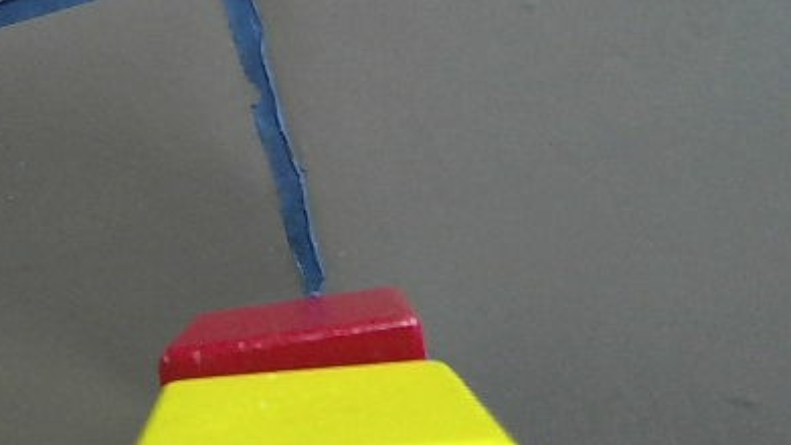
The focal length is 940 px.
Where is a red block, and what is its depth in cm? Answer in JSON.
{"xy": [357, 326], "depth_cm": 17.3}
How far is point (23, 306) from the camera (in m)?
0.278
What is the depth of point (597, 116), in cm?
27.0
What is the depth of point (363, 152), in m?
0.274
